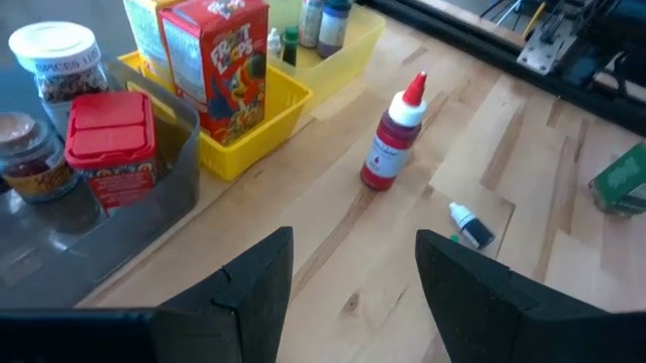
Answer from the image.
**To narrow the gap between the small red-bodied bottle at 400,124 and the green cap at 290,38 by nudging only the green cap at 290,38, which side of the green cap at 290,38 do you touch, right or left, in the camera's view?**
left

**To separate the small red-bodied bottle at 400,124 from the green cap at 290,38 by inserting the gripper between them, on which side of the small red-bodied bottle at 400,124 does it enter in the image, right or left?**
left

